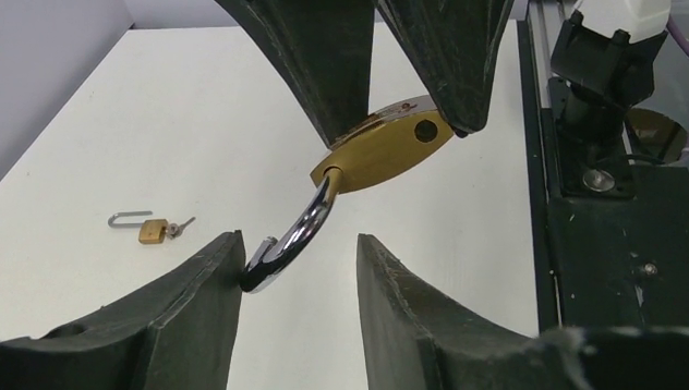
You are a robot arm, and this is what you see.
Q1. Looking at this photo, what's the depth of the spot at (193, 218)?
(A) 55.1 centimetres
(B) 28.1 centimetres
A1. (A) 55.1 centimetres

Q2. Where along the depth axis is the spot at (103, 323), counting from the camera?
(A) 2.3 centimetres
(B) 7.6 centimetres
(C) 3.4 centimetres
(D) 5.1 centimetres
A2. (B) 7.6 centimetres

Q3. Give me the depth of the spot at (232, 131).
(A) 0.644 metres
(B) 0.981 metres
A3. (A) 0.644 metres

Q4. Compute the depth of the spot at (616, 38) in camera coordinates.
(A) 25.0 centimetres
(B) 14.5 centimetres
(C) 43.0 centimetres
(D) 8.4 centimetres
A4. (C) 43.0 centimetres

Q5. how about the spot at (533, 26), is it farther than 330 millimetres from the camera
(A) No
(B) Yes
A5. (B) Yes

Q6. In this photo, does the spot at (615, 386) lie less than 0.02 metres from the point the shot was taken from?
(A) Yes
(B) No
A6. (B) No

